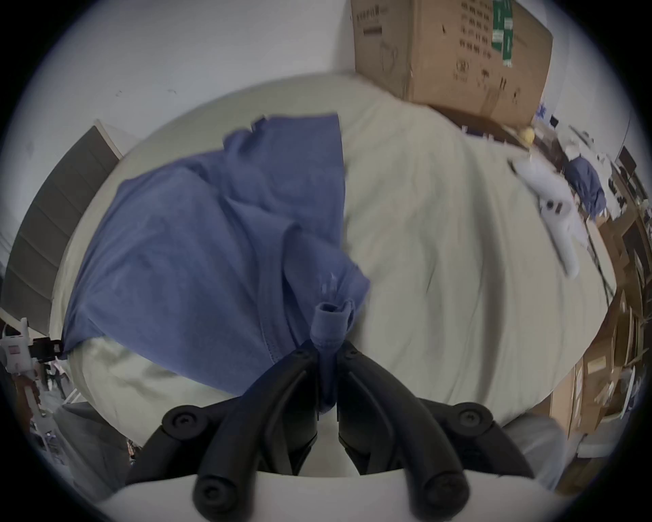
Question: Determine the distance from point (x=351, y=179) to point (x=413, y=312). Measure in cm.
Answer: 15.2cm

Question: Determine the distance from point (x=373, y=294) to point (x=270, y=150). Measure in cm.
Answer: 23.1cm

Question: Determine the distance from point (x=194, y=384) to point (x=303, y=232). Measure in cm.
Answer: 17.8cm

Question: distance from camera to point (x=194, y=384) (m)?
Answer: 0.128m

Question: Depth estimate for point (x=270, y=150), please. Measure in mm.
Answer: 235mm

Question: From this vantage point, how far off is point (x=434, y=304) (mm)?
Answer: 146mm

